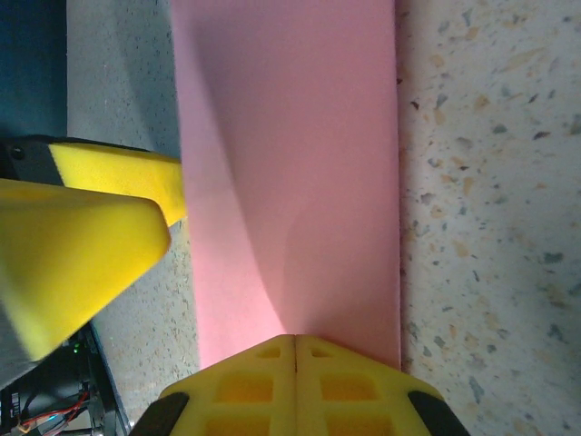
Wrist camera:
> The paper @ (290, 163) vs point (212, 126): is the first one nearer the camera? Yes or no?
Yes
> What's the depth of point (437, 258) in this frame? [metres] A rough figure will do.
About 0.07 m
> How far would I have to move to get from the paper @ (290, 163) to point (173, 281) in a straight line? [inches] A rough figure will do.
About 5 in
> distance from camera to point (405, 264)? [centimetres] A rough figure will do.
About 8 cm
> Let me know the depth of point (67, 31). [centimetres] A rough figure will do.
About 48 cm
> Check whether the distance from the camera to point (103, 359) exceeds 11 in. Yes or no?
Yes
